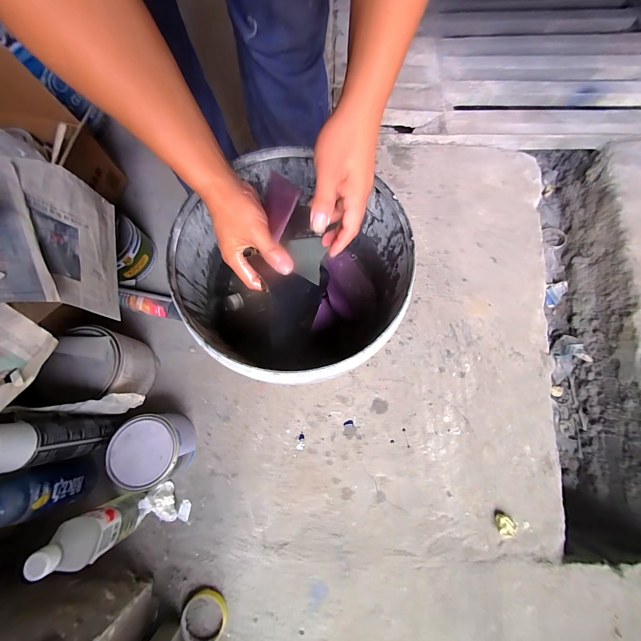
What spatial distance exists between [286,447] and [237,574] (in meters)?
0.251

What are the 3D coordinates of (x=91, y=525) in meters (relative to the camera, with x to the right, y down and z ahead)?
(-0.360, 0.322, 0.428)

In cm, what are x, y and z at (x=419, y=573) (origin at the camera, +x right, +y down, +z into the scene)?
(20.4, 51.8, 55.7)

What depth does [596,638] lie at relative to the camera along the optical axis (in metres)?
0.518

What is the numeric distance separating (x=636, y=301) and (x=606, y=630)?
2.454ft

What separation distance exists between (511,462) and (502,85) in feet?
3.978

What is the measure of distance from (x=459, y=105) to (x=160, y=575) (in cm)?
158.1

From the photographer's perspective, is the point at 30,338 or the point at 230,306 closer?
the point at 30,338

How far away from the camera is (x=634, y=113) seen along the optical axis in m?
0.909

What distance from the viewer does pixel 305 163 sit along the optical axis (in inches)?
15.55

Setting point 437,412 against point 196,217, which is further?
point 437,412

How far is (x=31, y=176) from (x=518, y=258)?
109.9cm

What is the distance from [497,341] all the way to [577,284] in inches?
18.75

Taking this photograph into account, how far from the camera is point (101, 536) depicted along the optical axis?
0.428m

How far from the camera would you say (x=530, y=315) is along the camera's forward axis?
2.416 ft

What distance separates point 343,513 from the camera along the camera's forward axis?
1.908ft

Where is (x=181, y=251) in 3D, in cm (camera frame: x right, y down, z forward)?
(-18.1, -9.1, 35.6)

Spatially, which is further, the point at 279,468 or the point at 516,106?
the point at 516,106

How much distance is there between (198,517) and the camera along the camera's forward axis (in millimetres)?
570

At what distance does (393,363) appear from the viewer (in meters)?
0.658

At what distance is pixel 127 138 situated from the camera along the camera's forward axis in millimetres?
810

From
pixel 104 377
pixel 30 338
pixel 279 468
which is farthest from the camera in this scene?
pixel 279 468

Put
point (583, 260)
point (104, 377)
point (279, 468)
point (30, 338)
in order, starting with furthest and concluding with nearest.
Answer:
point (583, 260) > point (279, 468) > point (104, 377) > point (30, 338)
